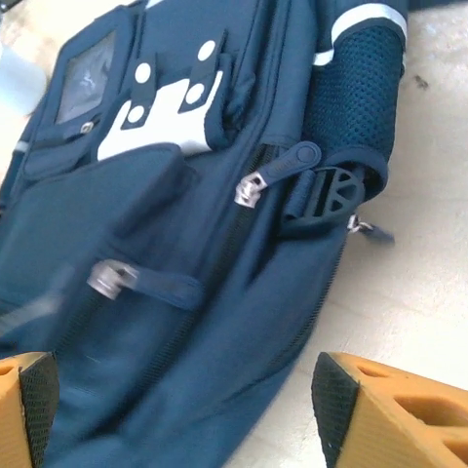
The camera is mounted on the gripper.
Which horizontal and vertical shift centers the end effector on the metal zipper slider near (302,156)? Right: 52 mm, up: 28 mm.
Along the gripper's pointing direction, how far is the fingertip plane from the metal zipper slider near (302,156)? Approximately 103 mm.
